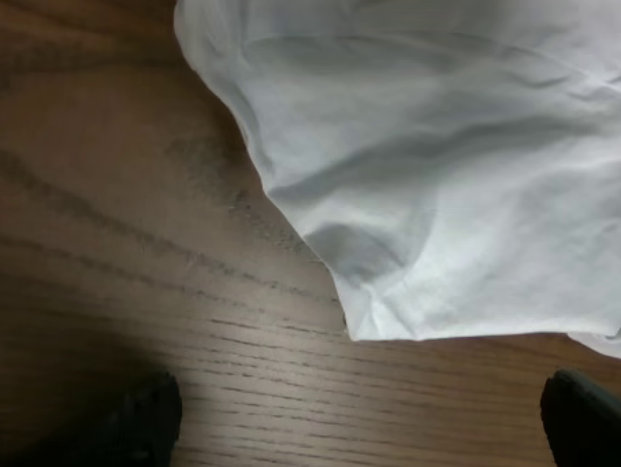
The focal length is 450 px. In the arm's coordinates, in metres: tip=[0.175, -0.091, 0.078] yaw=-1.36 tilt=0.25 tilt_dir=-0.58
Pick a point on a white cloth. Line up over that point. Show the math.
White cloth: pixel (516, 141)
Spot straight below the gripper: (328, 280)
Offset right in the picture: about 0.078 m
Offset up in the picture: about 0.046 m
Picture right, in the arm's axes = (cos(yaw), sin(yaw)) = (cos(-1.36), sin(-1.36)) = (0.209, -0.978)
Picture up, in the arm's axes = (-sin(yaw), cos(yaw)) = (0.978, 0.209)
Move = offset right * picture right + offset up * picture up = 0.078 * (0.209, -0.978) + 0.046 * (0.978, 0.209) = (0.061, -0.067) m
Goal = tip + move = (0.175, -0.091) + (0.061, -0.067) = (0.236, -0.158) m
Distance to move = sqrt(0.061^2 + (-0.067)^2) = 0.091 m
Already lined up (within 0.02 m)? 0.091 >= 0.02, so no
